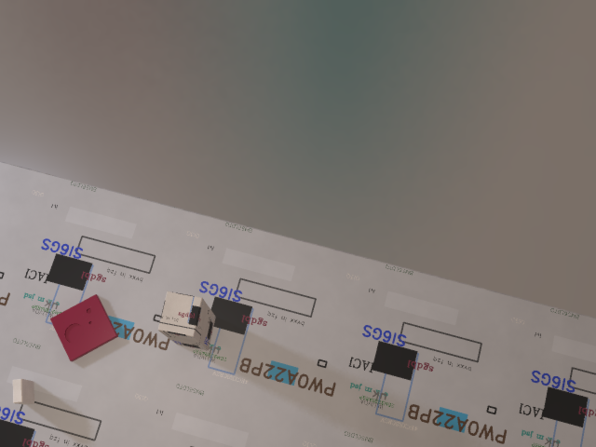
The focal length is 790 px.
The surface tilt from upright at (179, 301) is 90 degrees.
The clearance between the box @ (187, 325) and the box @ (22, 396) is 0.210 m.
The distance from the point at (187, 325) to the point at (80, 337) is 0.235 m.
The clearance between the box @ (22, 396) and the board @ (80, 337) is 0.059 m.
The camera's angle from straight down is 15 degrees.
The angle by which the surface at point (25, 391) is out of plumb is 2 degrees.
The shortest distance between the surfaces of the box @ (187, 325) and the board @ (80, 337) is 0.087 m.
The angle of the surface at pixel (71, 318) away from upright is 90 degrees.
